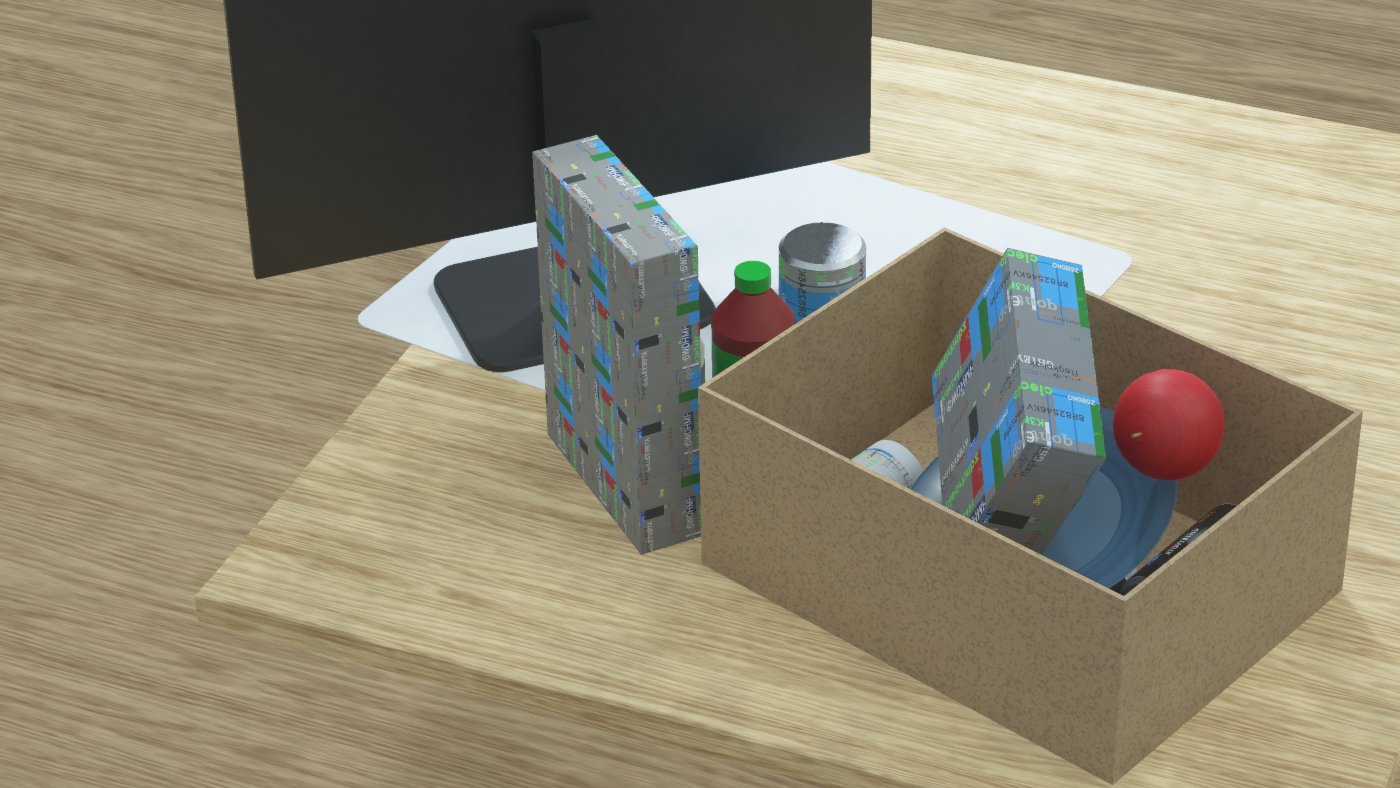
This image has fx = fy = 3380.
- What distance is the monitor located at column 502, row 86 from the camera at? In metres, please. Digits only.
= 2.83
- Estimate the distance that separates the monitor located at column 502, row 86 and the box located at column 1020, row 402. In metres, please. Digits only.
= 0.60
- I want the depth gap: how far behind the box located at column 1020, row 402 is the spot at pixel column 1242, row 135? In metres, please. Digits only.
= 0.73
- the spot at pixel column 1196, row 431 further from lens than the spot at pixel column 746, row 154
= No
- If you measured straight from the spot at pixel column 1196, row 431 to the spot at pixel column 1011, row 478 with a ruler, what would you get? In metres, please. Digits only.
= 0.15
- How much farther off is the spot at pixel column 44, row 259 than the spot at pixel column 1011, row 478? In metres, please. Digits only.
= 2.26
